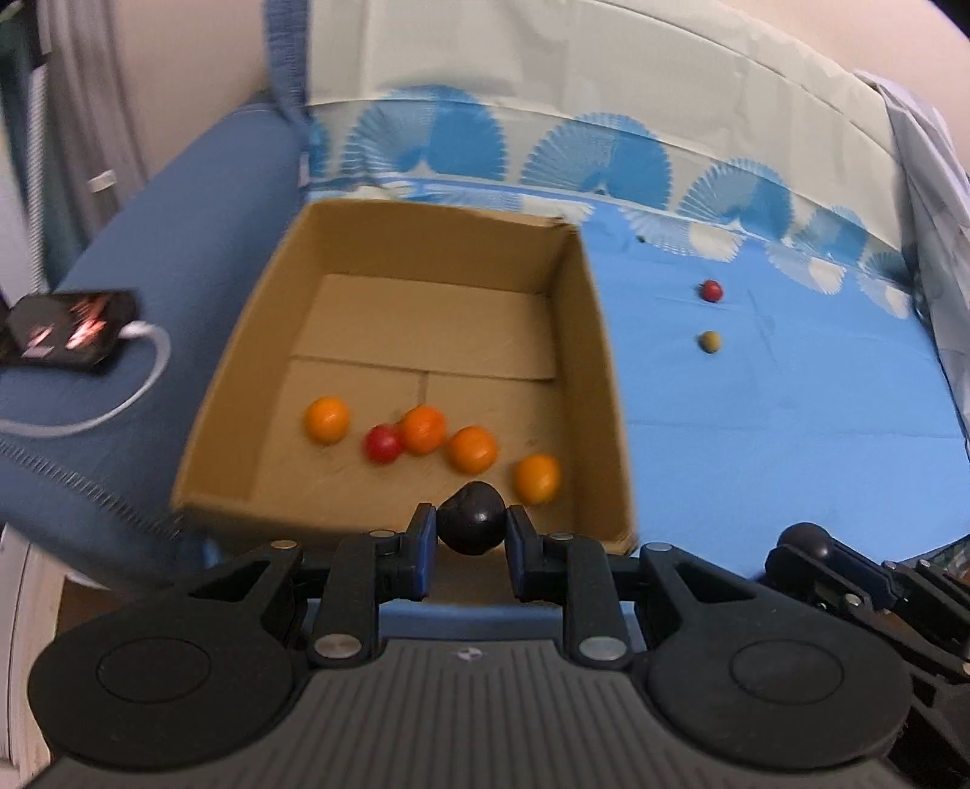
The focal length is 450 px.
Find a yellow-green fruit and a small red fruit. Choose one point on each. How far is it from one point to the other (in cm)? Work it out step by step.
Yellow-green fruit: pixel (709, 340), depth ~ 52.4 cm
Small red fruit: pixel (382, 442), depth ~ 35.4 cm
Difference across the image ~ 39.4 cm
Depth difference = 52.4 - 35.4 = 17.0 cm
Distance = sqrt(difference across the image**2 + depth difference**2) = sqrt(39.4**2 + 17.0**2) = 42.9 cm
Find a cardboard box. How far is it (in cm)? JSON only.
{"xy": [388, 308], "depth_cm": 47.7}
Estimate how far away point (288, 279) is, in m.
0.39
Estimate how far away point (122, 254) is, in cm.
31.4
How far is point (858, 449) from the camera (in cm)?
45.3
